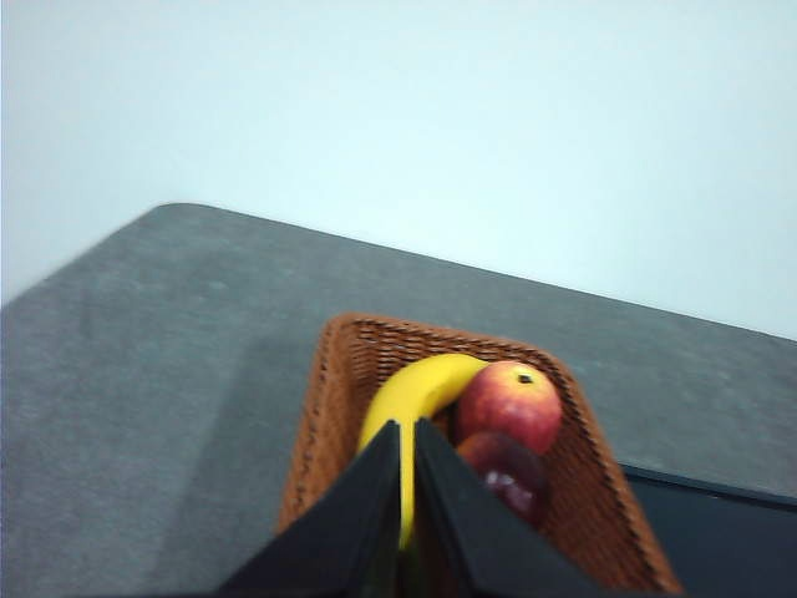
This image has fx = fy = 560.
Do we move right or left to line up with the basket seen at x=330, y=424?
A: left
B: right
Answer:
A
If the end effector travels 30 centimetres straight along where it's pointed, does it stop short of the basket seen at x=330, y=424?
A: No
B: Yes
Answer:
A
Still short of the banana seen at x=417, y=393 after the jaws advance 39 centimetres straight ahead?
A: Yes
B: No
Answer:
B
